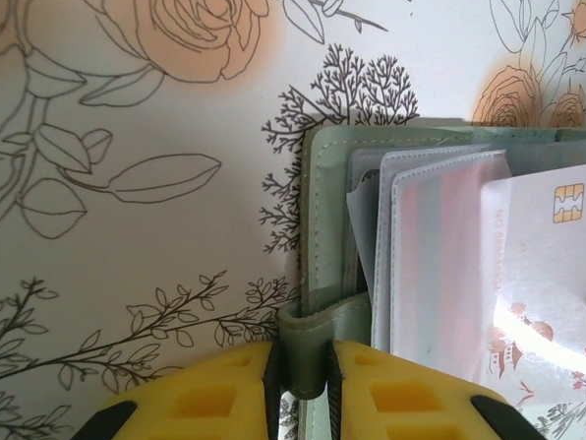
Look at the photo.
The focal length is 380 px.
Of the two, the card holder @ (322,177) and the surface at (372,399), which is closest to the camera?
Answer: The surface at (372,399), by the look of it.
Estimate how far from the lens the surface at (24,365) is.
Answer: Depth: 65 millimetres.
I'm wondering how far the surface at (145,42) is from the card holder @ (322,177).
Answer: approx 44 millimetres
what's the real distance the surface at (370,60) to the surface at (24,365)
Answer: 92 millimetres or so.
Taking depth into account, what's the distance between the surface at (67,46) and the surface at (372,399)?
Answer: approx 75 millimetres
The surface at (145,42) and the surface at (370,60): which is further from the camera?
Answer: My answer is the surface at (370,60).
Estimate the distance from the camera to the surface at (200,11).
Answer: The surface at (200,11) sits about 66 millimetres away.
